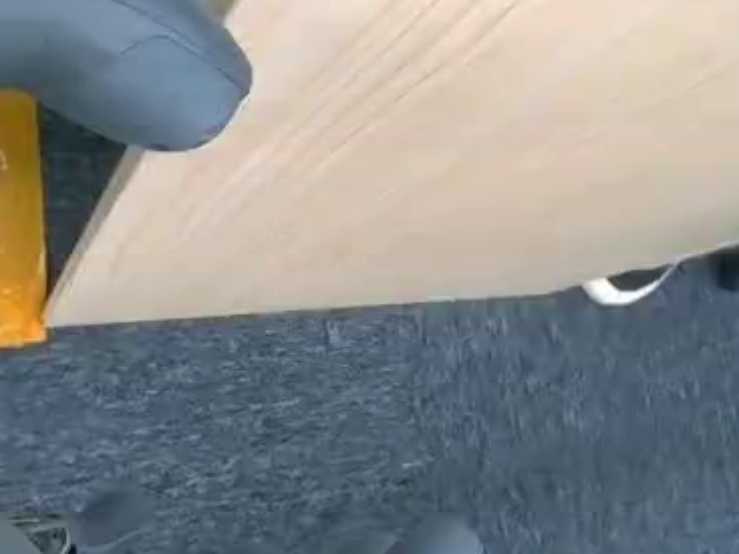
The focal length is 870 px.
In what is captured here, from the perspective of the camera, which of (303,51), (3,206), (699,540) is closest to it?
(303,51)

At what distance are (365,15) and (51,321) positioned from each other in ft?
1.86

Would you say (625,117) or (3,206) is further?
(3,206)

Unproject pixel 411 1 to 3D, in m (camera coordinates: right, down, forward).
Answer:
(0.011, -0.080, 0.260)

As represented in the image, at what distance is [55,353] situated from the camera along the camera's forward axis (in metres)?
0.77

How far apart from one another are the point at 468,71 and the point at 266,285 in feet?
1.36

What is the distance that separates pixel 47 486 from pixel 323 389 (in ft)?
0.93

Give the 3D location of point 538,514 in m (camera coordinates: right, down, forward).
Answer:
(0.178, 0.257, 0.956)

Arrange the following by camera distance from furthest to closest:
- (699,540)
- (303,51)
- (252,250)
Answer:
(699,540) → (252,250) → (303,51)

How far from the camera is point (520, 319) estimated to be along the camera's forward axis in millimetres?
993

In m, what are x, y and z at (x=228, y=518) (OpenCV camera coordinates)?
(-0.136, 0.231, 0.811)

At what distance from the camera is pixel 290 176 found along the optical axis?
415 mm

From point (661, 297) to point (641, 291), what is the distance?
5.1 cm

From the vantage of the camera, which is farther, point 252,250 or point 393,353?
point 393,353

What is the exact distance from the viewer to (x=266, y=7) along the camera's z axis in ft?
0.81

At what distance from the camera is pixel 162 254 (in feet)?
1.79

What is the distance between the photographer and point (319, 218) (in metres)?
0.51

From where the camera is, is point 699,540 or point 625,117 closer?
point 625,117

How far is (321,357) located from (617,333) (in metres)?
0.37

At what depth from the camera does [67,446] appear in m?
0.76

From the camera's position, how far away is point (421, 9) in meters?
0.27

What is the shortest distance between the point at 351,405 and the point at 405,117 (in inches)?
22.12

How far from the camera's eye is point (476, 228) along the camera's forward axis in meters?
0.59
